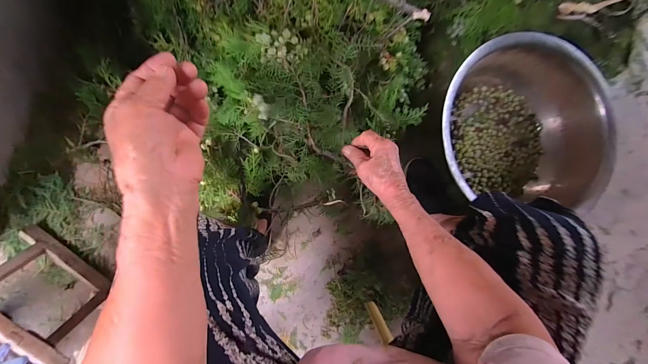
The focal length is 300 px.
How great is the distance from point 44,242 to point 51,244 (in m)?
0.012

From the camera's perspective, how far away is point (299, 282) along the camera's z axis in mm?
738

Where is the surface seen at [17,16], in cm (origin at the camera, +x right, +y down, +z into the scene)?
(-55.6, -30.0, 54.4)

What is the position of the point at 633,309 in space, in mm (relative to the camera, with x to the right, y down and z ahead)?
(914, 378, 886)

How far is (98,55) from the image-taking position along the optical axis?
2.031 ft

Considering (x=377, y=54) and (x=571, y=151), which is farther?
(x=571, y=151)

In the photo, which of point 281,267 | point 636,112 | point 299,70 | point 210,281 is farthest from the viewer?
point 636,112

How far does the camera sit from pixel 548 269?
1.118 ft

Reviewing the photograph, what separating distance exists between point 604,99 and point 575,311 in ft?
2.113

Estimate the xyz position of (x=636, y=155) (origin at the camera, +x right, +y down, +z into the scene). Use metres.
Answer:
(0.954, -0.080, 0.915)

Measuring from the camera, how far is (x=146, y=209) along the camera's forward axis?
8.77 inches

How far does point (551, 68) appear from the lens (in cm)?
75.1

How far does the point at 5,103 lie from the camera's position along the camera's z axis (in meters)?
0.570

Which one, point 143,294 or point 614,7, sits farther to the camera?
point 614,7

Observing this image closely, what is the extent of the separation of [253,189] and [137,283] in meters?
0.349

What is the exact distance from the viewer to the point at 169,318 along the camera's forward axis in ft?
0.745

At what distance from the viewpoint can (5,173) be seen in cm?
60.3

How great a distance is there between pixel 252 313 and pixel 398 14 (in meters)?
0.533

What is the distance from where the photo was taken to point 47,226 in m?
0.643

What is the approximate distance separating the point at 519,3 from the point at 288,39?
0.584 m

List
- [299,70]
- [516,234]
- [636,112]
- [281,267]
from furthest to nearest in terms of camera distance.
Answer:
[636,112], [281,267], [299,70], [516,234]

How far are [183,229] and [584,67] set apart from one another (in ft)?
3.017

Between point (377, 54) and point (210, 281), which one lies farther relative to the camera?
point (377, 54)
